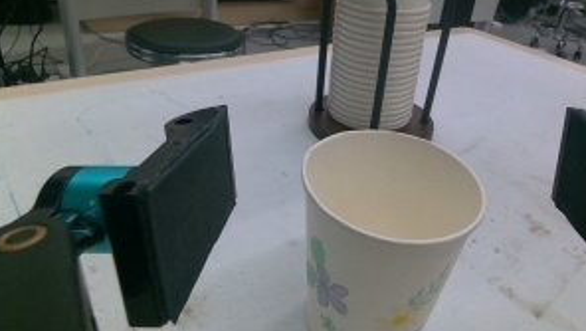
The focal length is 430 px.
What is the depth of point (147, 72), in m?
0.414
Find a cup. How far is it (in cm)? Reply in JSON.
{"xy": [392, 250], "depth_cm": 13.6}
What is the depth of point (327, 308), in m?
0.165
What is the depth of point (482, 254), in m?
0.250
